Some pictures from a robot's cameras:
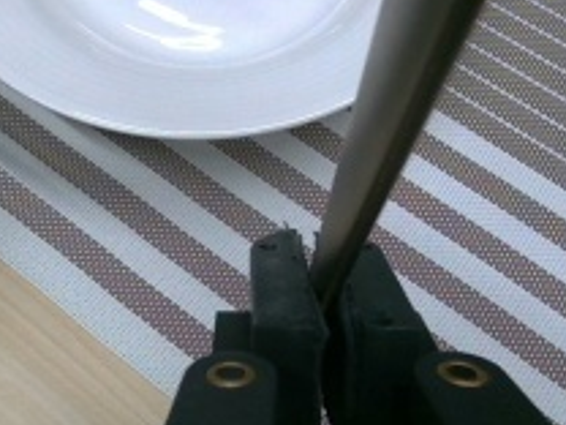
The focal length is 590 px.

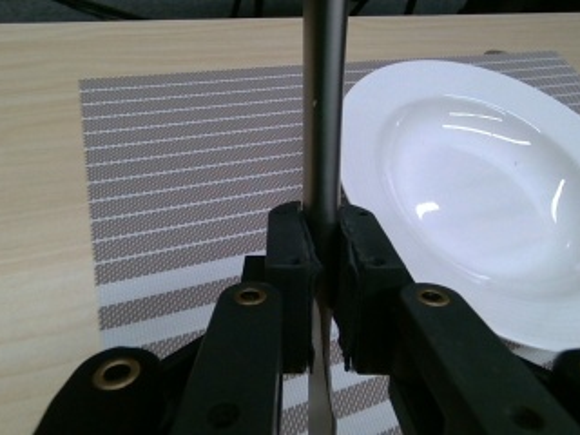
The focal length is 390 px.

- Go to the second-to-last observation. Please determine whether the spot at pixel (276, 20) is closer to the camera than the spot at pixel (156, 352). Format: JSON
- {"estimate": false}
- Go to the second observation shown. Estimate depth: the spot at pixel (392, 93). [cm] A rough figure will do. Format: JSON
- {"estimate_cm": 26}
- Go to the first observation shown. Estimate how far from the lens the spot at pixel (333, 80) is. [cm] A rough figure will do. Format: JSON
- {"estimate_cm": 21}
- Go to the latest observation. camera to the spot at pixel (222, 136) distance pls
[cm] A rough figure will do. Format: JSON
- {"estimate_cm": 26}
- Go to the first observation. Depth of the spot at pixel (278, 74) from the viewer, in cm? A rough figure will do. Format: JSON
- {"estimate_cm": 21}
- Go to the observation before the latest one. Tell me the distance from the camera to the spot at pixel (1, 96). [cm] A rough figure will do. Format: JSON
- {"estimate_cm": 23}
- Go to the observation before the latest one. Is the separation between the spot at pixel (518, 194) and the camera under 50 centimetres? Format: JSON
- {"estimate": true}
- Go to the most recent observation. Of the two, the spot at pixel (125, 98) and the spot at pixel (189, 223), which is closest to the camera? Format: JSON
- {"estimate": "spot at pixel (189, 223)"}
